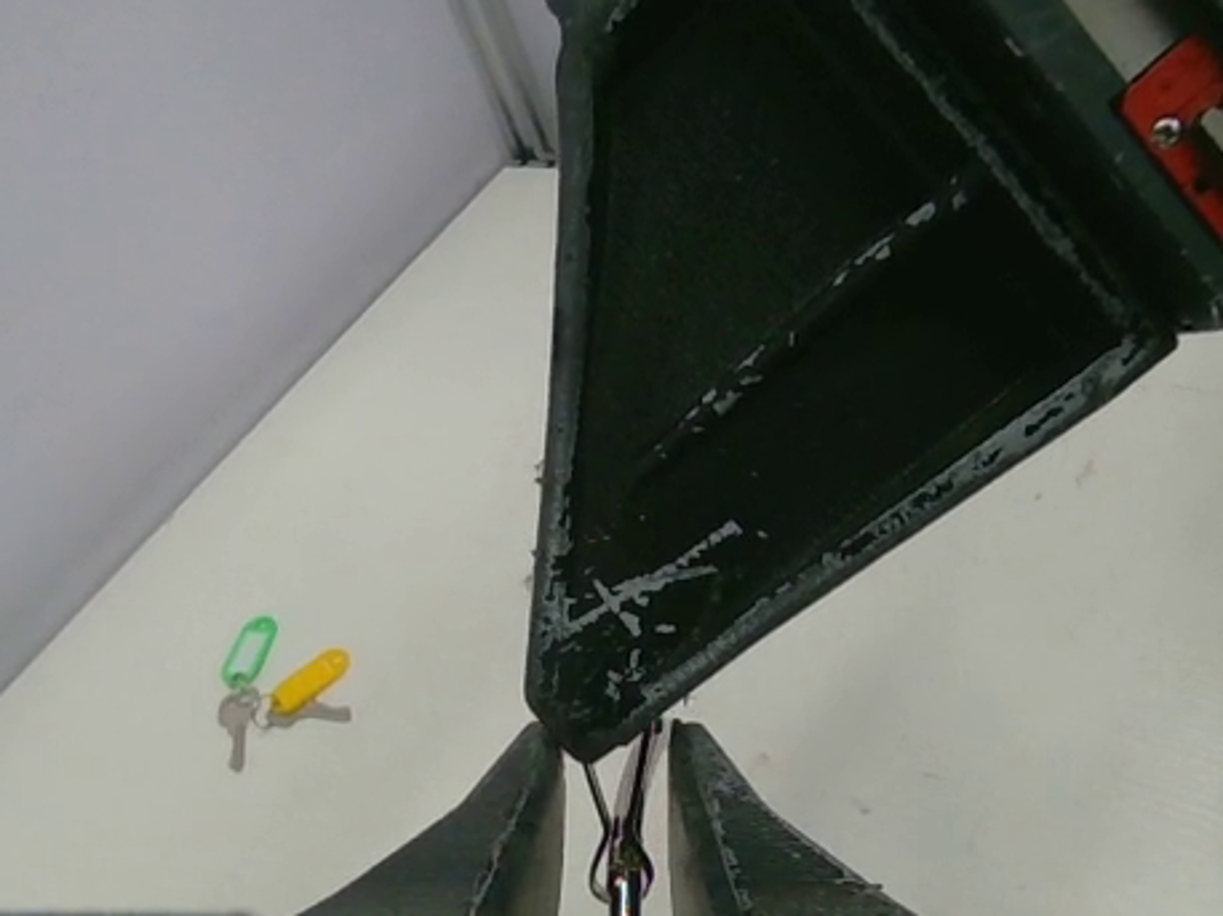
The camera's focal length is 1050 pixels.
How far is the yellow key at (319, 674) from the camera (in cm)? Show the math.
Actual span ≈ 4.9 cm
Endpoints: (271, 711), (345, 655)
Span in the image = √((345 − 271)² + (711 − 655)²) = 93 px
Distance from the camera = focal length × actual span / span in the image = 1050 × 4.9 / 93 = 55.3 cm
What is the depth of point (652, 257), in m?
0.113
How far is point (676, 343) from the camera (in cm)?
11.5
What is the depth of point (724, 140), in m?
0.108
